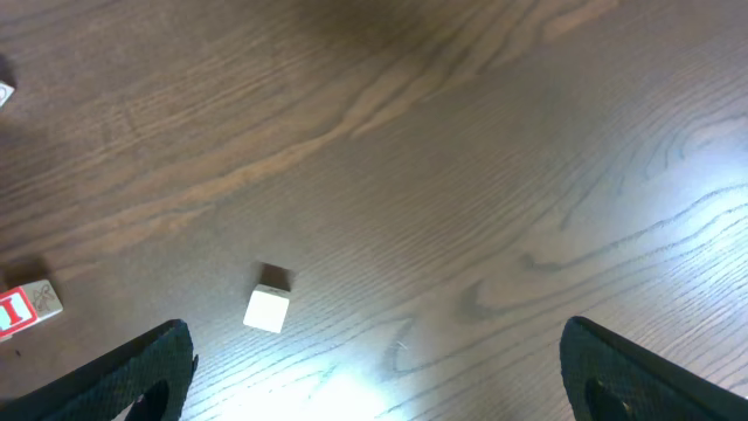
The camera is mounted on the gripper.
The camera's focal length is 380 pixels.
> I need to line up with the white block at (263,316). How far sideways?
9.0 centimetres left.
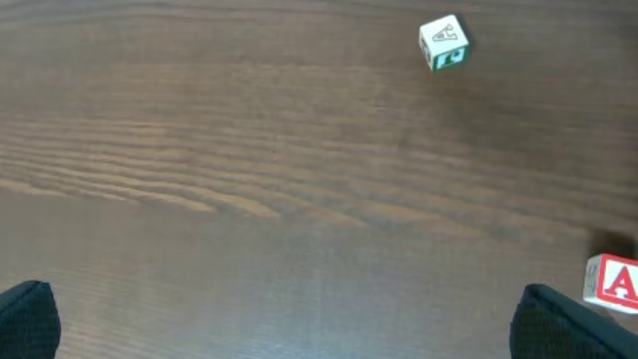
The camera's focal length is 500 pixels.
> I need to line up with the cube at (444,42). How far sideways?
13.2 centimetres right.
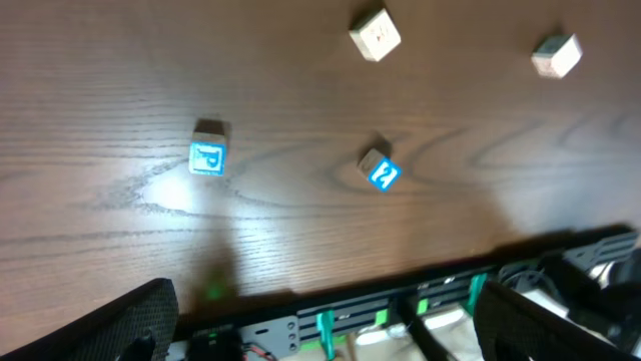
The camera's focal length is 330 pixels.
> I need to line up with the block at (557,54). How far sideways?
25.2 centimetres right.
